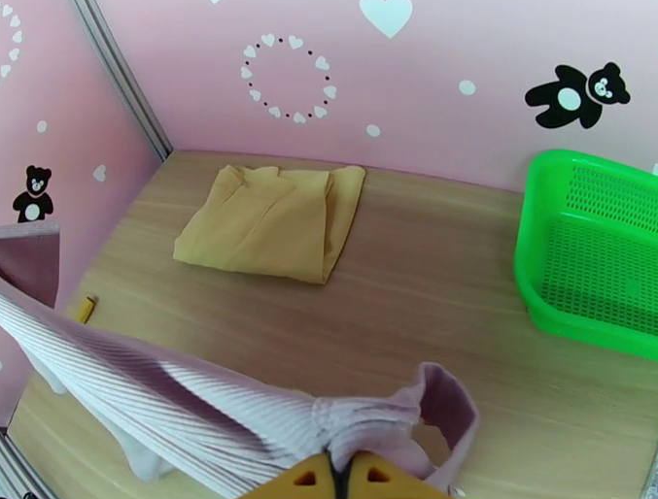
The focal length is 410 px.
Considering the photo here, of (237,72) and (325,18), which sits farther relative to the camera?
(237,72)

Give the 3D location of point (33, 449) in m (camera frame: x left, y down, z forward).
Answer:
(0.503, 0.325, 0.475)

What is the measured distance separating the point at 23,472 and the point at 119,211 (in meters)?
0.58

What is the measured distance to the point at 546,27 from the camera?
14.31 inches

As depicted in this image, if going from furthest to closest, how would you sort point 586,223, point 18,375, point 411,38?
point 18,375 > point 586,223 > point 411,38

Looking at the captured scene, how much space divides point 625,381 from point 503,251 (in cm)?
24.3

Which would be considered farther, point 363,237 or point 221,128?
point 221,128

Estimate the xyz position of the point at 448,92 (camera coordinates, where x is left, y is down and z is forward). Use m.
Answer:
(-0.158, -0.212, 0.503)

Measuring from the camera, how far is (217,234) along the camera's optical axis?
0.60 m

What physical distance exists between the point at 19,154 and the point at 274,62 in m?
0.49

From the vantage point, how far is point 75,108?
635 millimetres

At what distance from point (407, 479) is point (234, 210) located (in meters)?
0.59

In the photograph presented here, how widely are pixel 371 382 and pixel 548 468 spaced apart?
232 millimetres

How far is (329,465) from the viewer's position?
0.08 metres

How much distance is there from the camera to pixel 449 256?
1.743 feet

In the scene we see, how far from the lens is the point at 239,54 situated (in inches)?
23.22

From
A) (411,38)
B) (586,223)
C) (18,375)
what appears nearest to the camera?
(411,38)

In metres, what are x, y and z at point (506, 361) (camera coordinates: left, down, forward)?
(-0.206, 0.128, 0.429)

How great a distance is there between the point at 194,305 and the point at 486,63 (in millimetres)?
519

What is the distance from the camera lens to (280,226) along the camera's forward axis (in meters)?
0.58

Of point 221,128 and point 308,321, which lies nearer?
point 308,321

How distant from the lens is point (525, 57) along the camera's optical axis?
0.41 meters

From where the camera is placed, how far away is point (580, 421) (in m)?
0.36
